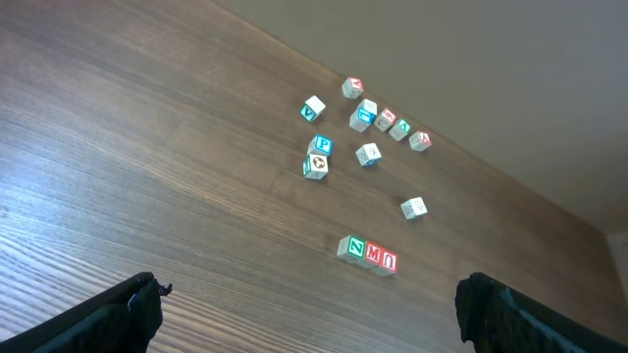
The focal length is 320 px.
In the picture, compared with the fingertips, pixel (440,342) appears lower.
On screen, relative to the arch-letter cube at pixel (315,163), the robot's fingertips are lower.
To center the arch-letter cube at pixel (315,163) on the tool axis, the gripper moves 0.2cm to the right and 13.1cm down.
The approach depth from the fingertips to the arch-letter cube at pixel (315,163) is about 39.5cm.
